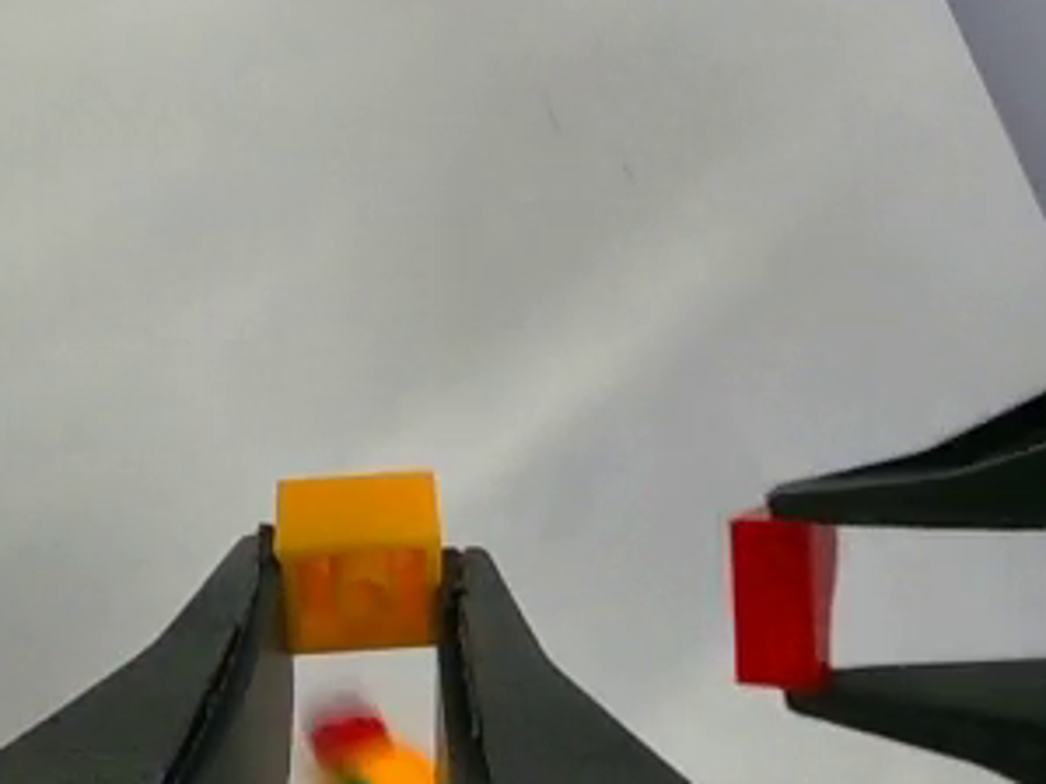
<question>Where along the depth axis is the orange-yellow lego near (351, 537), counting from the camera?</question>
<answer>139 millimeters</answer>
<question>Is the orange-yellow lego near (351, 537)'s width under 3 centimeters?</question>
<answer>yes</answer>
